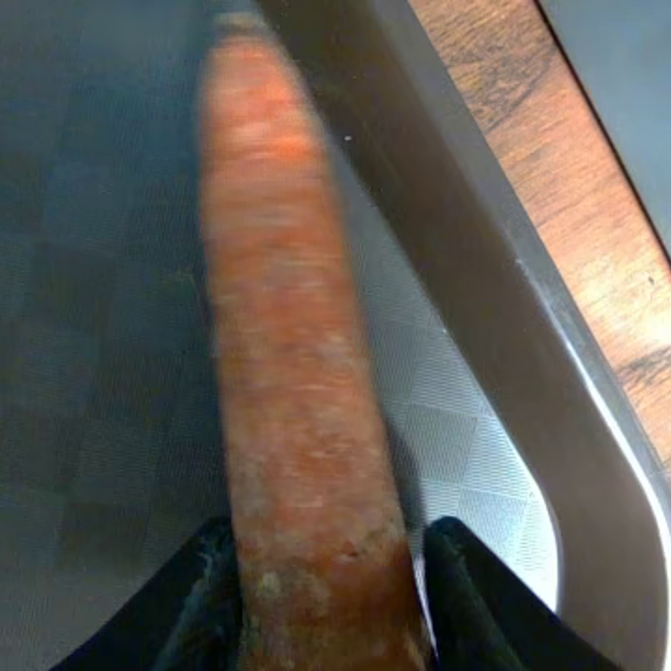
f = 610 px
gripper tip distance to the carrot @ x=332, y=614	19 millimetres
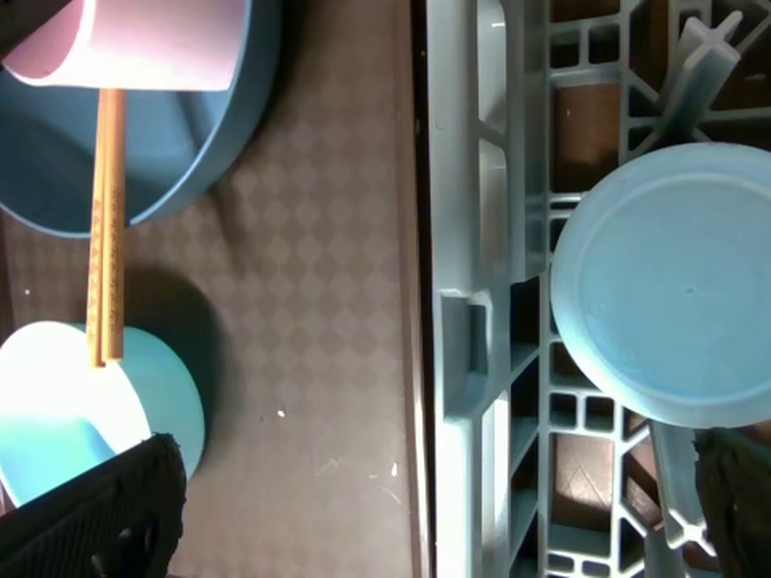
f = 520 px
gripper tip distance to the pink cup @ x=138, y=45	181 millimetres
